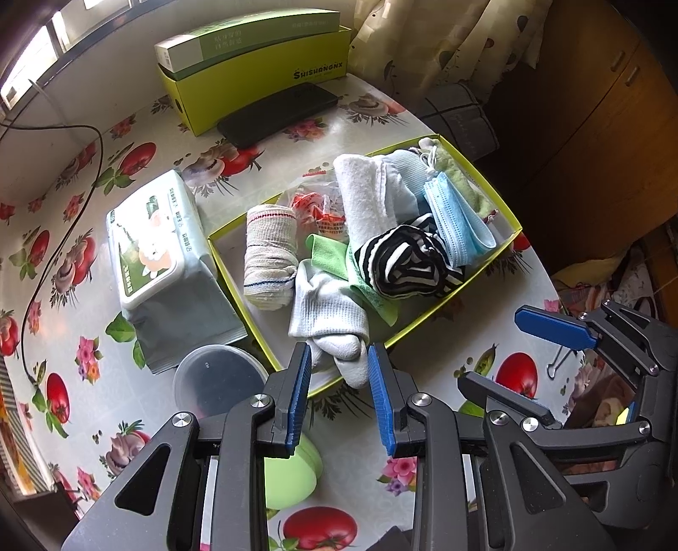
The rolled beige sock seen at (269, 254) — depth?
Approximately 186 mm.

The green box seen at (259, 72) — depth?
Approximately 255 mm.

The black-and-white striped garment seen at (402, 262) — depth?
Approximately 176 mm.

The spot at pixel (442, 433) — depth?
Approximately 63 mm.

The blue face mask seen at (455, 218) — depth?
Approximately 204 mm.

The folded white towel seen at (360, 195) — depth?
Approximately 194 mm.

